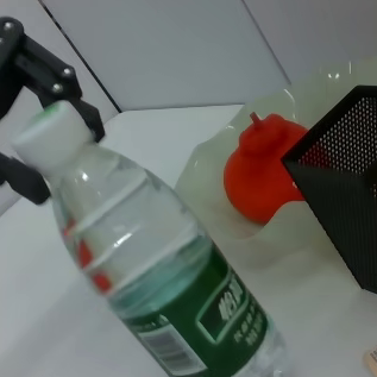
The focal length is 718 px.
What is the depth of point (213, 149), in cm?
63.6
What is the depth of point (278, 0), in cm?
66.7
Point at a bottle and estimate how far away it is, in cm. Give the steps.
Pixel: (174, 303)
Edge pixels: (107, 301), (200, 223)
Span in pixels = √((200 − 107)² + (301 − 223)²) = 121 px
Physical span ≈ 6.0 cm
Distance from the camera = focal length × physical span ÷ span in pixels = 718 × 6.0 ÷ 121 = 35.6 cm
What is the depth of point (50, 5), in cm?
100.0
